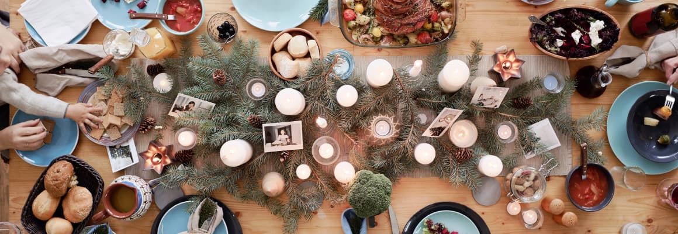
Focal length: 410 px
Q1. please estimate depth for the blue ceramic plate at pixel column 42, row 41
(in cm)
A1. Approximately 115.2 cm

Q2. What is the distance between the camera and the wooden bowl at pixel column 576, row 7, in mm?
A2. Approximately 1092 mm

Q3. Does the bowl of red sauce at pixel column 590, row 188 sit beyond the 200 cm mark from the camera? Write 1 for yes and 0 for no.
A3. 0

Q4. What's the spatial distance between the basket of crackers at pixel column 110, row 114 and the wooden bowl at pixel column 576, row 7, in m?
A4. Approximately 1.301 m

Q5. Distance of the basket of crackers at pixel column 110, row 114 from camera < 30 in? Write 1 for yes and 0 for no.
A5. 0

